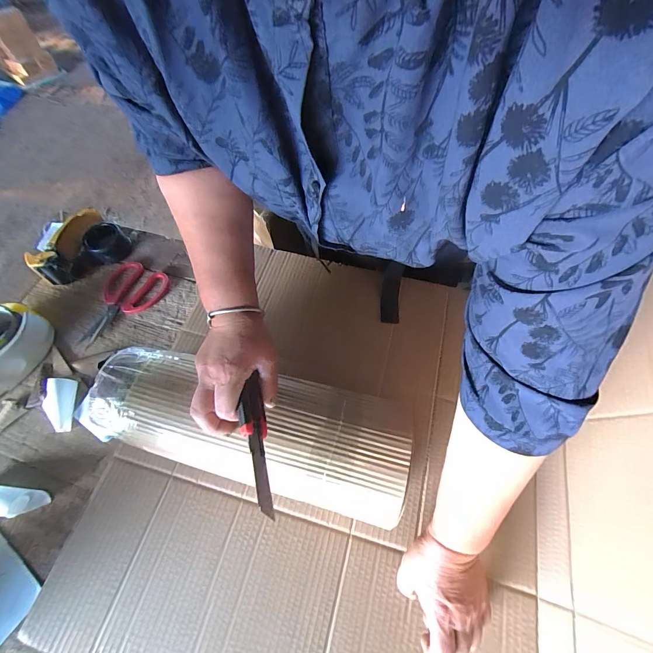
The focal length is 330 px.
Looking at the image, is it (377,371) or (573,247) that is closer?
(573,247)

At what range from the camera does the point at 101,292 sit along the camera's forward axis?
0.614 metres

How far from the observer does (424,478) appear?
46.6 centimetres

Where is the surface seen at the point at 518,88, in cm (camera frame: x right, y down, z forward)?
(7.9, -9.8, 13.5)

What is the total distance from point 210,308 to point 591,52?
34.6 cm

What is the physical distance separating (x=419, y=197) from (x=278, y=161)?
107mm

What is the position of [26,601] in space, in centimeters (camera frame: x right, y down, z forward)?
(-36.0, 33.1, 39.3)

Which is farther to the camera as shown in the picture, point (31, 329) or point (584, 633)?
point (31, 329)

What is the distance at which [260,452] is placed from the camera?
1.060 feet

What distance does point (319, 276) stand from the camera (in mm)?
629

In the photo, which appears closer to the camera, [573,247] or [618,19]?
[618,19]

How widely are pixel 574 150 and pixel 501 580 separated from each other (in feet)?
1.596

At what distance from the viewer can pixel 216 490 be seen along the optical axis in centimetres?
45.9

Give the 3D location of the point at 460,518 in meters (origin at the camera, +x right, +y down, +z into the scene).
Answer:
(0.142, 0.203, 0.347)

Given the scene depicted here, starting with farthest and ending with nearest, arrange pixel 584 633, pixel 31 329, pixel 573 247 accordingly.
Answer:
1. pixel 31 329
2. pixel 584 633
3. pixel 573 247

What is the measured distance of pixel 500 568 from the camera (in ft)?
1.355

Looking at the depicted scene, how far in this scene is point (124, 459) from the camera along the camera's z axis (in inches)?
18.60

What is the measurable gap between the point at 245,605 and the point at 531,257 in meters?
0.482

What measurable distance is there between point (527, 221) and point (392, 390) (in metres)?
0.392

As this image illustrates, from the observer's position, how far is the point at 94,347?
1.854 feet

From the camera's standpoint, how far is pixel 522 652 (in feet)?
1.211

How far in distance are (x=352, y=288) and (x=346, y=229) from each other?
13.43 inches

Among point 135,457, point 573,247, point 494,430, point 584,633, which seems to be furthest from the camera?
point 135,457
